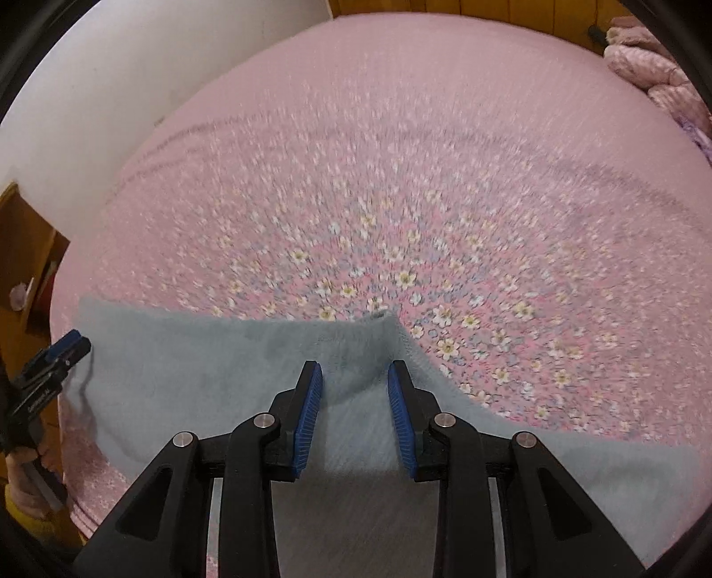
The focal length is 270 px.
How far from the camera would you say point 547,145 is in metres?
0.196

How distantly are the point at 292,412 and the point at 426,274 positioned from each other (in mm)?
119

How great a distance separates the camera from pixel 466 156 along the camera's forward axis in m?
0.206

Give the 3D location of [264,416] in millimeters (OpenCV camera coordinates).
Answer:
(-28, 37, 77)

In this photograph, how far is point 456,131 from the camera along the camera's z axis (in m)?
0.223

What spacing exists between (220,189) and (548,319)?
0.321m

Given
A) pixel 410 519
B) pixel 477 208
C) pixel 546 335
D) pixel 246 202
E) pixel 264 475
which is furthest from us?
pixel 246 202

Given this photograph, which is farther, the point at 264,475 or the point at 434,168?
the point at 434,168

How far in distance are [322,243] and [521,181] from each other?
0.173 meters

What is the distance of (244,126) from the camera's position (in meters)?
0.320

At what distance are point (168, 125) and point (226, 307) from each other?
0.634 metres

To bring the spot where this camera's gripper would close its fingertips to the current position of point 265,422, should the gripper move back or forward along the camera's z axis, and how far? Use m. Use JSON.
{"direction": "back", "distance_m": 0.054}

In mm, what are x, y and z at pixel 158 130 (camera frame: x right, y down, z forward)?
(-510, -434, 468)

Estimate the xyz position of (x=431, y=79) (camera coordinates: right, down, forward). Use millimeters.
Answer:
(108, -311, 286)

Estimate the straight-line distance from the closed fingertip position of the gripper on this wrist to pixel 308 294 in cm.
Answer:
7.2

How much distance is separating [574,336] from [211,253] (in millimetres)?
284

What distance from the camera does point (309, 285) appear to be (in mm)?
182

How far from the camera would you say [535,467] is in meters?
0.052

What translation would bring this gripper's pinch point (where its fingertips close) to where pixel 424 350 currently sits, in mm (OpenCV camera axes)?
(38, -7, 20)

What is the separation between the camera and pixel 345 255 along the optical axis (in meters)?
0.186

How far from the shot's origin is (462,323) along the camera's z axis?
150 millimetres

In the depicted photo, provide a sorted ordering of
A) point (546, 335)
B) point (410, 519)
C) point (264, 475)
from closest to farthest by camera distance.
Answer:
point (264, 475) < point (410, 519) < point (546, 335)

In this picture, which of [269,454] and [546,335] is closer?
[269,454]

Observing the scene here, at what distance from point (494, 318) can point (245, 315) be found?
164mm

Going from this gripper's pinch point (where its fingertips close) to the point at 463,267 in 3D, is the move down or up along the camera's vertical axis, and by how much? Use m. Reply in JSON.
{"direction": "up", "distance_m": 0.056}

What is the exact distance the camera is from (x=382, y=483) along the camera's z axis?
0.107 m
